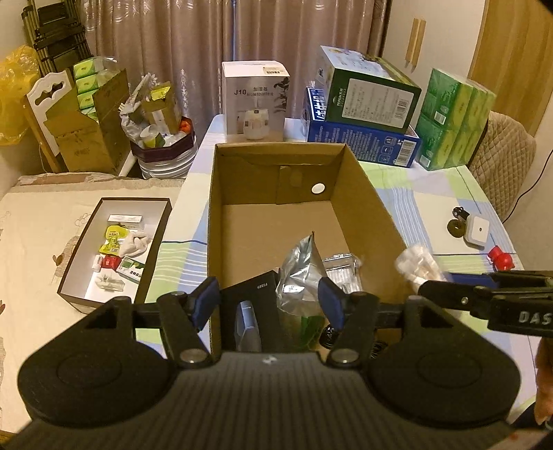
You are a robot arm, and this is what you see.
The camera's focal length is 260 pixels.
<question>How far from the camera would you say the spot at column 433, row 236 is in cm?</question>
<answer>44.4</answer>
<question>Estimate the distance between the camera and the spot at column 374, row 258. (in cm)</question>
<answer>32.6</answer>
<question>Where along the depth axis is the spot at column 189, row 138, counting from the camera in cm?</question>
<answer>107.5</answer>
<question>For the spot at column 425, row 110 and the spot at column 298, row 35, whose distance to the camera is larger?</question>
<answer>spot at column 298, row 35</answer>
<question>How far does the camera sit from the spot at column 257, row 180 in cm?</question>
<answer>43.0</answer>
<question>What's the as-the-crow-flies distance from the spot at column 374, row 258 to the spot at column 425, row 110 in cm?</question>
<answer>47.1</answer>
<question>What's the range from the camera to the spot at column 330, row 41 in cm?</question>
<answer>116.5</answer>
